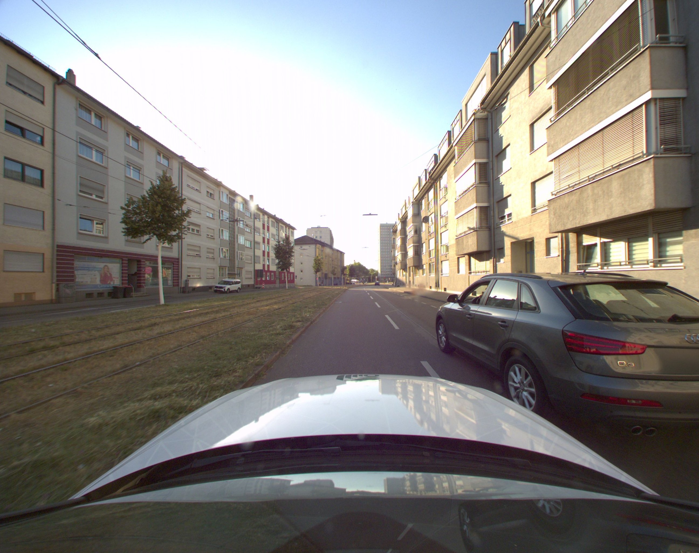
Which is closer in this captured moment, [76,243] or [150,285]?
[76,243]

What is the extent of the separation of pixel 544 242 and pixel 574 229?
2177mm

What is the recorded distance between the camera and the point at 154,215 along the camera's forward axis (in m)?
13.7

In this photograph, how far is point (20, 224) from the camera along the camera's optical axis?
53.4ft

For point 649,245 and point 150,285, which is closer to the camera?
point 649,245

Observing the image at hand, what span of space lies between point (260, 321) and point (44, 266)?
19192 millimetres

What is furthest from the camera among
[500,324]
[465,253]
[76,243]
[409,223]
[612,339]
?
[409,223]

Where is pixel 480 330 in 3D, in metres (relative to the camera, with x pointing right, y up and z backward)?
(1.72, -0.74, -3.55)

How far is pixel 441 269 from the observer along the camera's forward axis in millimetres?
25984

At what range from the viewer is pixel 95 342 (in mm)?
6382

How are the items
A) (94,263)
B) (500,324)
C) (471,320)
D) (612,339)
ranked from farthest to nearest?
1. (94,263)
2. (471,320)
3. (500,324)
4. (612,339)

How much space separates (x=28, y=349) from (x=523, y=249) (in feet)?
60.2

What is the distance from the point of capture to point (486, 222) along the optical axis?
53.0 feet

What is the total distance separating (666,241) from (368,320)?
871 centimetres

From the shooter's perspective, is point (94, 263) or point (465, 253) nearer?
point (465, 253)

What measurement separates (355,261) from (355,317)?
4640cm

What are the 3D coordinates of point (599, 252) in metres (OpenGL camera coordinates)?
(8.38, 0.76, -8.94)

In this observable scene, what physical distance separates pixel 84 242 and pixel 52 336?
59.7 feet

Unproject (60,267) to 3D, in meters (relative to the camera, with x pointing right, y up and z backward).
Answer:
(-20.59, 0.52, -18.34)

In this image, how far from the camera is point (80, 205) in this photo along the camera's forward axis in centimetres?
1968

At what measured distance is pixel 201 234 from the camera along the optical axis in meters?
34.1

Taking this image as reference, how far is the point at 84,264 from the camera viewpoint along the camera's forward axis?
2004cm

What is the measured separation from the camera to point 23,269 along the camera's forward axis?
646 inches
